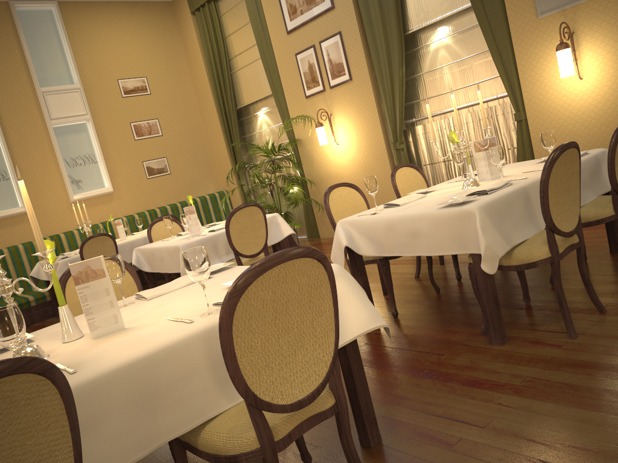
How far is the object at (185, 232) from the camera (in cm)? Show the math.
Edges: (176, 235), (207, 232)
True size ≈ 31.6 cm
Size in pixels = sqrt((207 - 176)^2 + (235 - 232)^2) = 31 px
Focal length ≈ 540 px
Depth = focal length * true size / size in pixels = 540 * 31.6 / 31 = 550.5 cm
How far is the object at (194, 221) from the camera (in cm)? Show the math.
Edges: (189, 206), (197, 235)
True size ≈ 29.0 cm
Size in pixels = sqrt((197 - 189)^2 + (235 - 206)^2) = 30 px
Depth = focal length * true size / size in pixels = 540 * 29.0 / 30 = 522.0 cm
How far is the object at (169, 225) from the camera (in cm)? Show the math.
Edges: (166, 215), (172, 238)
True size ≈ 23.3 cm
Size in pixels = sqrt((172 - 166)^2 + (238 - 215)^2) = 24 px
Depth = focal length * true size / size in pixels = 540 * 23.3 / 24 = 524.2 cm
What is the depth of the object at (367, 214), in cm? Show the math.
Edges: (357, 215), (379, 212)
True size ≈ 13.7 cm
Size in pixels = sqrt((379 - 357)^2 + (215 - 212)^2) = 22 px
Depth = focal length * true size / size in pixels = 540 * 13.7 / 22 = 336.3 cm
